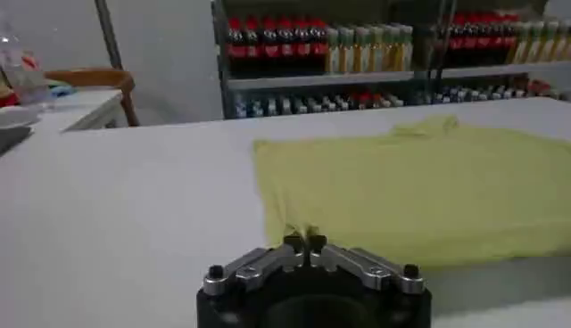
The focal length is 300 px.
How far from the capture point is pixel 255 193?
1.307ft

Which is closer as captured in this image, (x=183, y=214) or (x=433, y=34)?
(x=183, y=214)

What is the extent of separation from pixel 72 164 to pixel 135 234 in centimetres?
25.8

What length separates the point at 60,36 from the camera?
164.9cm

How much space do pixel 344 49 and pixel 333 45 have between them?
0.059 metres

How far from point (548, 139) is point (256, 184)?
0.533 metres

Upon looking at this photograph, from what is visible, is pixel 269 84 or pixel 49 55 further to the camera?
pixel 49 55

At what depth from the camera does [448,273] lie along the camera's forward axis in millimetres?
274

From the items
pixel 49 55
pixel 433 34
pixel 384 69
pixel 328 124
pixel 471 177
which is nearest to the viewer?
pixel 471 177

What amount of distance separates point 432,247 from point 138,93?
1.962m

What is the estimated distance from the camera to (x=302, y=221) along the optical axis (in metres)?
0.343

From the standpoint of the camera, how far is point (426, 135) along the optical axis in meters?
0.561

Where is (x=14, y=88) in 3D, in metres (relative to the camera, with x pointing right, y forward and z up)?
(-0.666, 0.718, 0.194)

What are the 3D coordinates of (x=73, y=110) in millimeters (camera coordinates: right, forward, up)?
(-551, 755, 147)

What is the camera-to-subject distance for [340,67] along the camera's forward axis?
1385 millimetres

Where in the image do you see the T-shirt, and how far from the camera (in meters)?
[419,196], 0.382 meters

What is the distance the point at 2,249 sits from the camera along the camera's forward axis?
1.031 feet

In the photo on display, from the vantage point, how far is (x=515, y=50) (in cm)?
150.4
